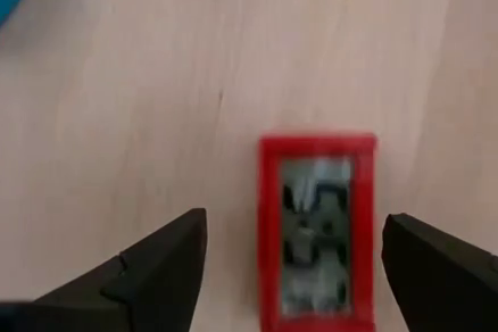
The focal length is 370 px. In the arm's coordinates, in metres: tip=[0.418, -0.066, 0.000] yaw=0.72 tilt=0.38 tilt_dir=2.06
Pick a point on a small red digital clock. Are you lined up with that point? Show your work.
Small red digital clock: pixel (317, 232)
Where the gripper would land: (297, 223)
Gap right in the picture ≈ 0.006 m
Gap up in the picture ≈ -0.002 m
Picture right, in the arm's axes = (cos(yaw), sin(yaw)) = (cos(0.72), sin(0.72)) = (0.752, 0.659)
Picture up, in the arm's axes = (-sin(yaw), cos(yaw)) = (-0.659, 0.752)
Move = gap right * picture right + gap up * picture up = 0.006 * (0.752, 0.659) + (-0.002) * (-0.659, 0.752) = (0.006, 0.002) m
Goal = tip + move = (0.418, -0.066) + (0.006, 0.002) = (0.424, -0.064) m
Distance to move = sqrt(0.006^2 + 0.002^2) = 0.006 m
Lined up (within 0.02 m)? 0.006 < 0.02, so yes
